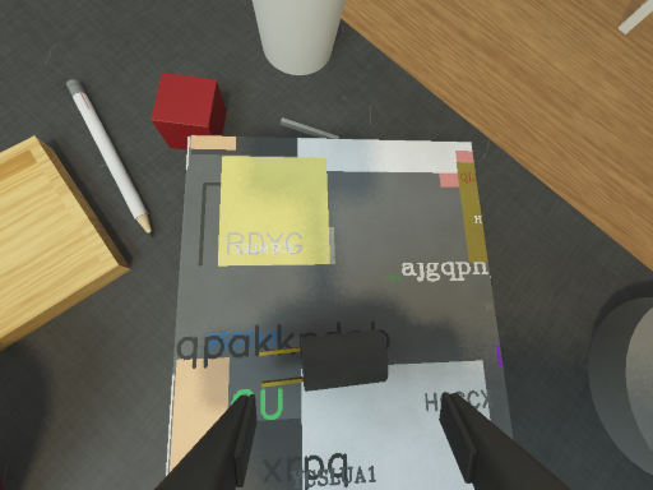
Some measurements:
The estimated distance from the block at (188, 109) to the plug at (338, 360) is 6.1 in.
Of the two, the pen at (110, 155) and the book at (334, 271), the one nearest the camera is the book.
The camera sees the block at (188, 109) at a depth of 7.4 in.
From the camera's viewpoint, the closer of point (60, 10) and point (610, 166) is point (60, 10).
